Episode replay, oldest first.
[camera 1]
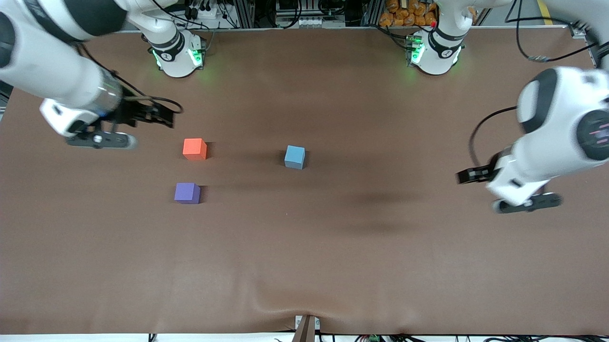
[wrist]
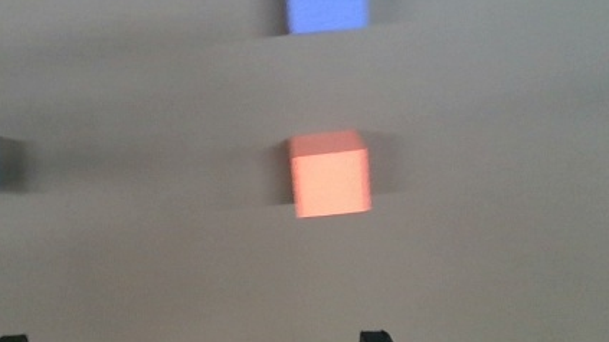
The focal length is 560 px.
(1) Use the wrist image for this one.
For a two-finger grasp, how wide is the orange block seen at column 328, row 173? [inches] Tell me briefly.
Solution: Roughly 2.7 inches.
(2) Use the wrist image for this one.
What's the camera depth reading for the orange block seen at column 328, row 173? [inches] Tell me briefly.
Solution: Looks like 19.5 inches.
